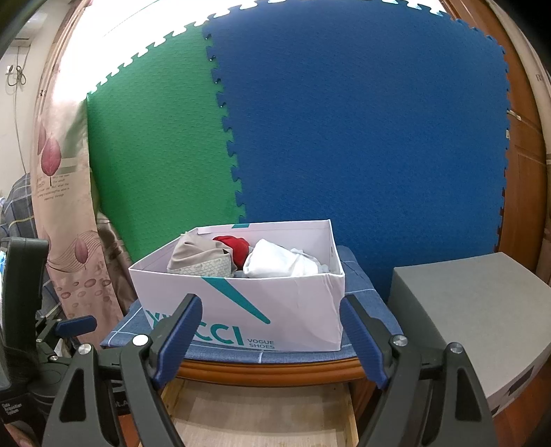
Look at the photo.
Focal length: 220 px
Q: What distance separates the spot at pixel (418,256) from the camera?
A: 549 millimetres
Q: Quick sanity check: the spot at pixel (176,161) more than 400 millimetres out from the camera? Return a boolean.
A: true
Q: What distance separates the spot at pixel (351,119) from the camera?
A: 478 millimetres
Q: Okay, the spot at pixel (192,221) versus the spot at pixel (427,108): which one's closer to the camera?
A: the spot at pixel (427,108)
